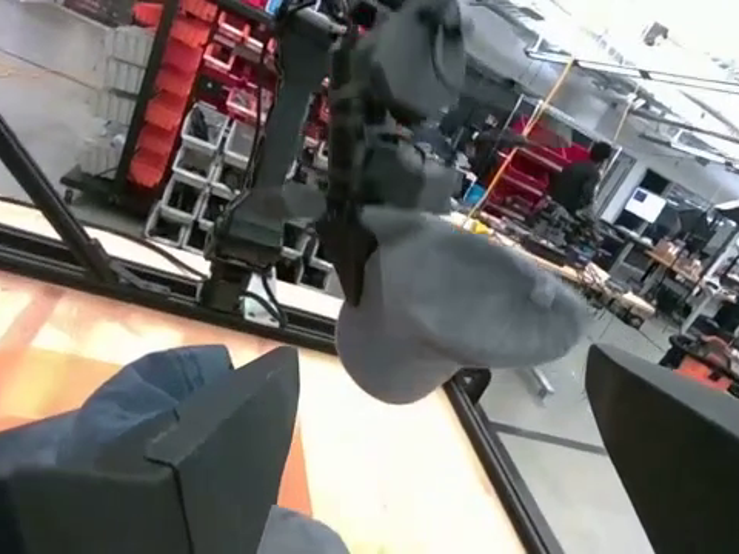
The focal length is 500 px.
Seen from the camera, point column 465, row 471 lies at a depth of 623 millimetres.
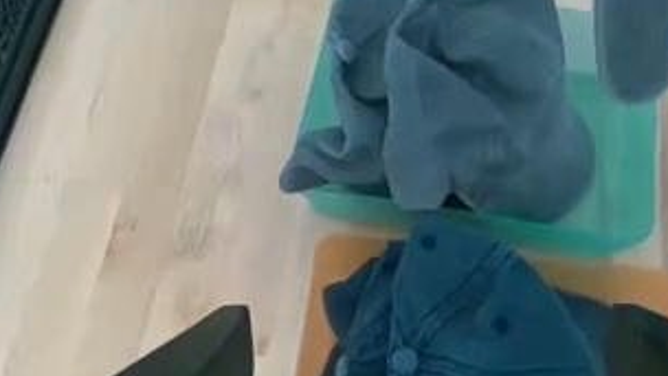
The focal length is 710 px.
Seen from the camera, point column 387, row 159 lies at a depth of 443 millimetres.
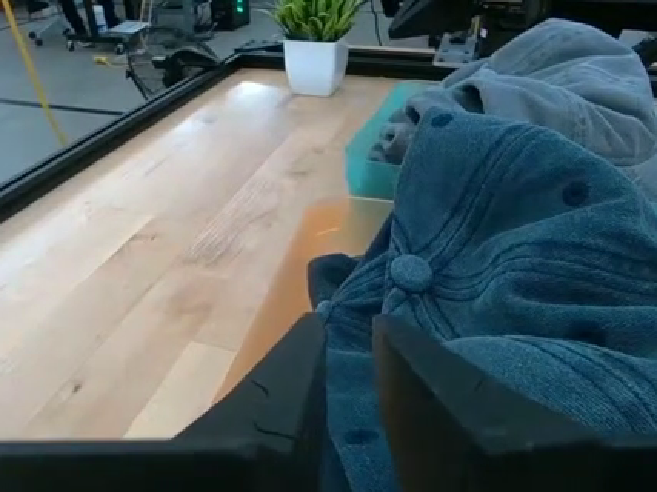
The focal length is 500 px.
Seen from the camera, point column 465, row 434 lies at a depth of 62 millimetres.
